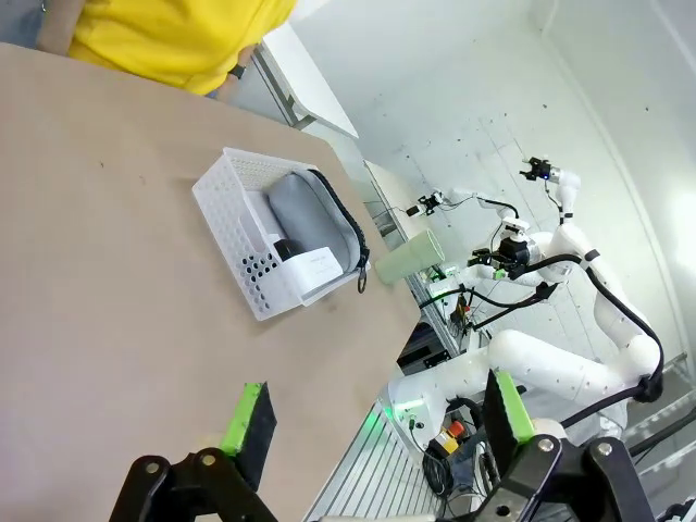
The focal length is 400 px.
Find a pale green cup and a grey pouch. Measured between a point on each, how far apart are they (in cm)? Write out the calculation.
Pale green cup: at (421, 252), depth: about 94.1 cm
Grey pouch: at (308, 209), depth: about 62.4 cm
Gap in the image plane: about 24.7 cm
Depth gap = 94.1 - 62.4 = 31.7 cm
Distance = sqrt(gap in the image plane^2 + depth gap^2) = sqrt(24.7^2 + 31.7^2) = 40.2 cm
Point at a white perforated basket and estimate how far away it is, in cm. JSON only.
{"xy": [233, 201], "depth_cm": 44.5}
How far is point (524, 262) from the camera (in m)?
1.002
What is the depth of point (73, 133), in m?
0.325
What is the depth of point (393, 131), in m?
3.514
